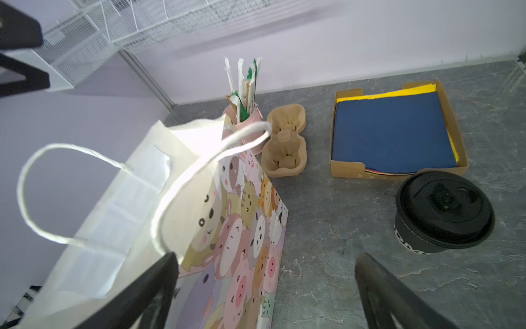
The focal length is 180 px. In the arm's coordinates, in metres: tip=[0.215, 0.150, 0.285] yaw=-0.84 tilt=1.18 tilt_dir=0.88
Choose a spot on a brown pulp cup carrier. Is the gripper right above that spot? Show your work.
Brown pulp cup carrier: pixel (283, 156)
Going straight down, the gripper lands at: (322, 300)
Offset right in the picture ~ -0.037 m
Offset up in the picture ~ 0.276 m
Picture right, in the arm's axes = (cos(yaw), sin(yaw)) = (cos(-0.84), sin(-0.84)) = (0.667, -0.745)
Picture up, in the arm's axes = (-sin(yaw), cos(yaw)) = (0.745, 0.667)
Move = offset right * picture right + offset up * picture up = -0.037 * (0.667, -0.745) + 0.276 * (0.745, 0.667) = (0.181, 0.212) m
Target = tip + move = (0.215, 0.150) + (0.181, 0.212) = (0.396, 0.362) m
Length of the move = sqrt(0.181**2 + 0.212**2) = 0.279 m
Lined up (within 0.02 m)? 0.279 >= 0.02, so no
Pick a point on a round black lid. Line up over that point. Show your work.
Round black lid: pixel (446, 206)
Going straight down, the gripper lands at: (322, 300)
Offset right in the picture ~ 0.167 m
Offset up in the picture ~ 0.071 m
Picture right, in the arm's axes = (cos(yaw), sin(yaw)) = (cos(-0.84), sin(-0.84)) = (0.667, -0.745)
Picture up, in the arm's axes = (-sin(yaw), cos(yaw)) = (0.745, 0.667)
Move = offset right * picture right + offset up * picture up = 0.167 * (0.667, -0.745) + 0.071 * (0.745, 0.667) = (0.164, -0.077) m
Target = tip + move = (0.215, 0.150) + (0.164, -0.077) = (0.379, 0.073) m
Length of the move = sqrt(0.164**2 + (-0.077)**2) = 0.181 m
Lined up before moving (within 0.02 m)? 0.181 >= 0.02, so no
